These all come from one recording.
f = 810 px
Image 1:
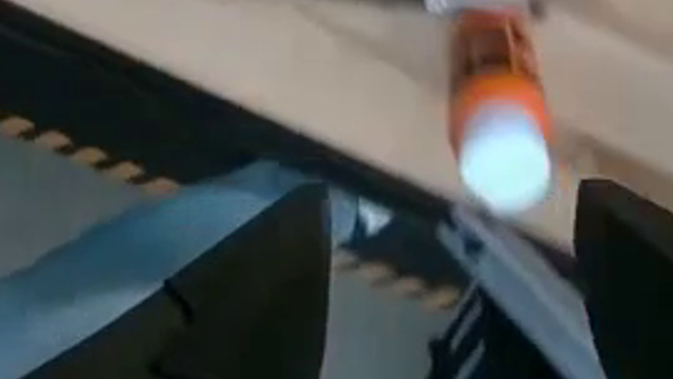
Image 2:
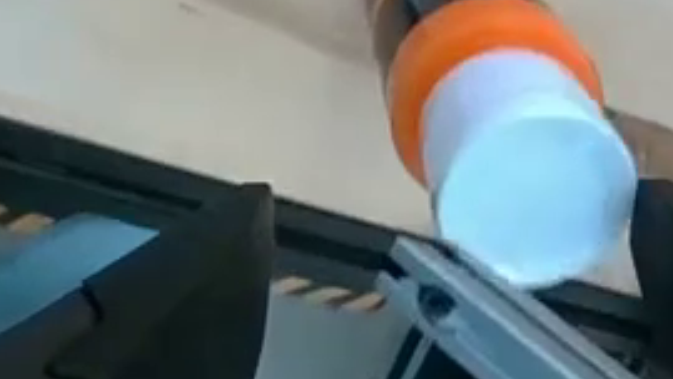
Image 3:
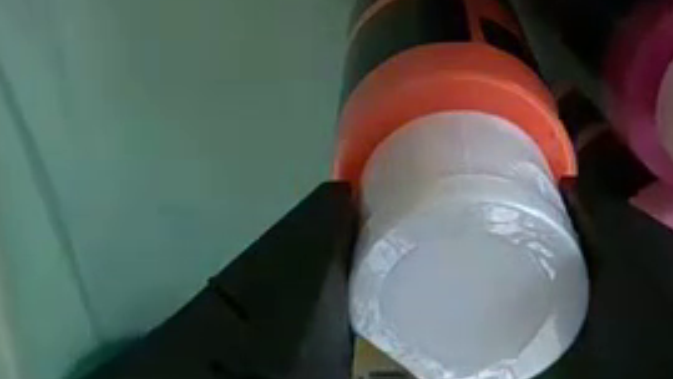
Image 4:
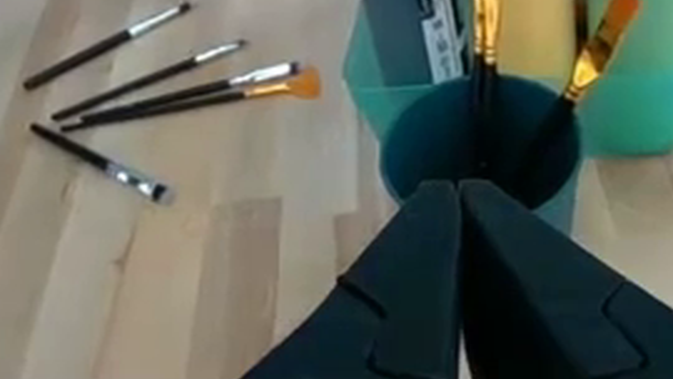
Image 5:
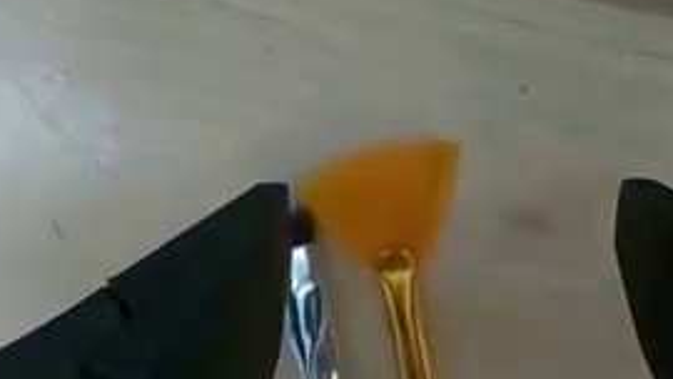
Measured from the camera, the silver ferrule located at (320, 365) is 5 in away.
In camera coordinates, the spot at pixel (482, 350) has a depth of 5 in.
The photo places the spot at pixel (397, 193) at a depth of 5 in.
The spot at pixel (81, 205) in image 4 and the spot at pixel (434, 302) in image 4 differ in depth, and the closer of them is the spot at pixel (434, 302) in image 4.
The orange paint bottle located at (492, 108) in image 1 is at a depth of 10 in.
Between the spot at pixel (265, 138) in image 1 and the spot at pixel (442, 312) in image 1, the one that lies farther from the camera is the spot at pixel (442, 312) in image 1.
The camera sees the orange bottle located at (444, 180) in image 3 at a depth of 3 in.
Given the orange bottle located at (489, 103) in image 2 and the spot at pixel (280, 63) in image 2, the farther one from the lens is the spot at pixel (280, 63) in image 2.
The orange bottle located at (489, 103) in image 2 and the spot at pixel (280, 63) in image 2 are 4 in apart.
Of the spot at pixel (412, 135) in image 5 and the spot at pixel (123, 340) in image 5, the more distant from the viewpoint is the spot at pixel (412, 135) in image 5.
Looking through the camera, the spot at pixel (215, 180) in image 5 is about 5 in away.
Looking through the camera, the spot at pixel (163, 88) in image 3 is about 8 in away.
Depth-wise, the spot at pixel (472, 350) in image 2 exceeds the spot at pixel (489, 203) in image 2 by 5 in.
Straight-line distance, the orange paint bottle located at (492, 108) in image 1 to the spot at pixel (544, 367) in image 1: 10 in.
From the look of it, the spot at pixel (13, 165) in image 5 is 6 in from the camera.
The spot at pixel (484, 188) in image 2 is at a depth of 4 in.
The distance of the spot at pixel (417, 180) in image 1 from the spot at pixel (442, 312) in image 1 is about 44 in.
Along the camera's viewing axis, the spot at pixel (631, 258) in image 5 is 4 in out.
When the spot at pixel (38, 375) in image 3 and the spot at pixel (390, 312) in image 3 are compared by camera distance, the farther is the spot at pixel (38, 375) in image 3.
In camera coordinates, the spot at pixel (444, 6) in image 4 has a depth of 15 in.
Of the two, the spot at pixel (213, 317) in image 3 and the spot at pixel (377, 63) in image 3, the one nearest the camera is the spot at pixel (213, 317) in image 3.
